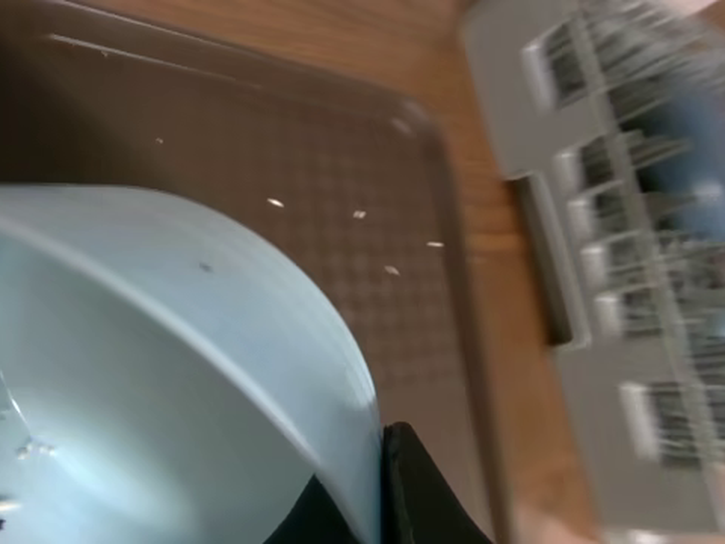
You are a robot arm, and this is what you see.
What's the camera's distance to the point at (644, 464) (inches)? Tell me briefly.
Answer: The z-distance from the camera to the point at (644, 464) is 14.3 inches.
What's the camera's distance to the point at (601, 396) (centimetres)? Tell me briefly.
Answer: The point at (601, 396) appears at a camera distance of 38.1 centimetres.
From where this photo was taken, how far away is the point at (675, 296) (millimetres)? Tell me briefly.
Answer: Relative to the camera, the point at (675, 296) sits at a depth of 528 millimetres.
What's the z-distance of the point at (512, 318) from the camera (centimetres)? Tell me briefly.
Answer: The point at (512, 318) lies at roughly 40.0 centimetres from the camera.
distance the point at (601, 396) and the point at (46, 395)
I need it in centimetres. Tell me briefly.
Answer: The point at (46, 395) lies at a distance from the point at (601, 396) of about 37.9 centimetres.
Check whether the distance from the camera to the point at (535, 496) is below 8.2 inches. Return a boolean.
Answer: False
